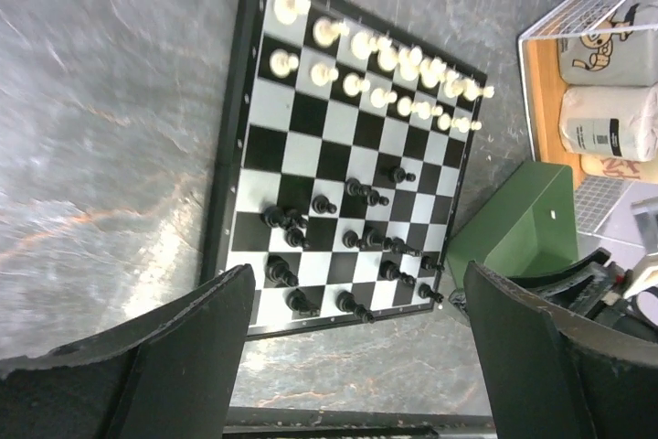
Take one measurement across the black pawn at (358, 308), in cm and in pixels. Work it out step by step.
Physical span ≈ 4.0 cm
Edge pixels: (337, 297), (373, 316)
Span in pixels = √((373 − 337)² + (316 − 297)²) = 41 px
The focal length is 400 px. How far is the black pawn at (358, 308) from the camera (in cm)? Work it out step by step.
Distance from the camera = focal length × physical span / span in pixels = 400 × 4.0 / 41 = 39.0 cm
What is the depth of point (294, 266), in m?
0.338
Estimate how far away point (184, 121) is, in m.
0.270
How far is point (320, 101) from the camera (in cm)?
31.5
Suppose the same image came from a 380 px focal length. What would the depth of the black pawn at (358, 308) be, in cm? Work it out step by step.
Distance from the camera = focal length × physical span / span in pixels = 380 × 4.0 / 41 = 37.1 cm
